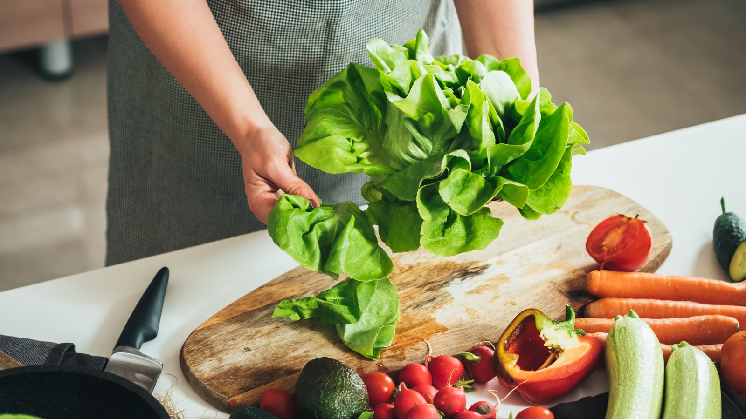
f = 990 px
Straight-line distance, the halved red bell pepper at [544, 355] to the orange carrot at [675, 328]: fourteen centimetres.
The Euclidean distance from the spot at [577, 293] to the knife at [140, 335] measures forty-three centimetres.
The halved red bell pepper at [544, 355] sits ninety centimetres from the camera.
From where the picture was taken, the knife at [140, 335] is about ninety-one centimetres away.
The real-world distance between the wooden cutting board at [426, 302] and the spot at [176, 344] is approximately twenty-four centimetres.
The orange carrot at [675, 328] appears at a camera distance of ninety-three centimetres.
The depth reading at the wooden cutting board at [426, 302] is ninety-eight centimetres.
